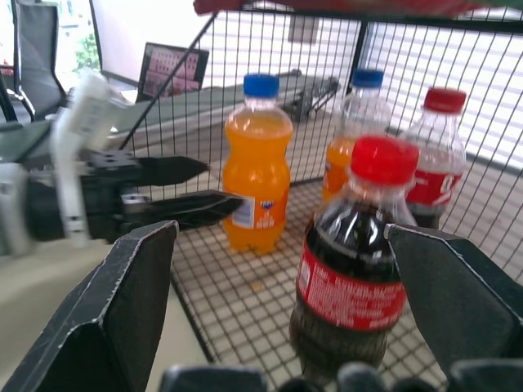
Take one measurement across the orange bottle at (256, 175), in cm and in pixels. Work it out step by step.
Actual span ≈ 15.8 cm
Opposite edges: (254, 250), (260, 74)
Apparent span = sqrt((260 - 254)^2 + (250 - 74)^2) = 176 px
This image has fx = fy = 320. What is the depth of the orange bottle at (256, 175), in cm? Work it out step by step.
Distance from the camera = focal length * actual span / apparent span = 320 * 15.8 / 176 = 28.7 cm
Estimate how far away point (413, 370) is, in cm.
21.8
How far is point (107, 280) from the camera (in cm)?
6.3
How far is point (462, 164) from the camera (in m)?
0.266
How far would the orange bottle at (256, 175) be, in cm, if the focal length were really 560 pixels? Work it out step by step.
Distance from the camera = focal length * actual span / apparent span = 560 * 15.8 / 176 = 50.3 cm
